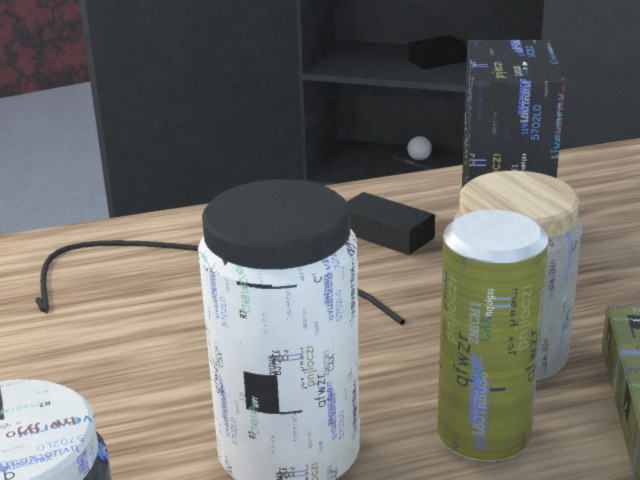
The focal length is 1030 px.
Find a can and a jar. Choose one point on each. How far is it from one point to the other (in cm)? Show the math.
Can: at (490, 333), depth ≈ 52.4 cm
Jar: at (282, 329), depth ≈ 49.4 cm
Difference in the image plane ≈ 10.5 cm
Depth difference = 52.4 − 49.4 = 3.0 cm
Distance = √(difference in the image plane² + depth difference²) = √(10.5² + 3.0²) = 10.9 cm
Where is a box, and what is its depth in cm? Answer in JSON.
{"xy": [390, 223], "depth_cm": 77.8}
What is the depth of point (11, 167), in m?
2.639
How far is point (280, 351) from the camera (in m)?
0.500
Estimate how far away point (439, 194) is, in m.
0.871
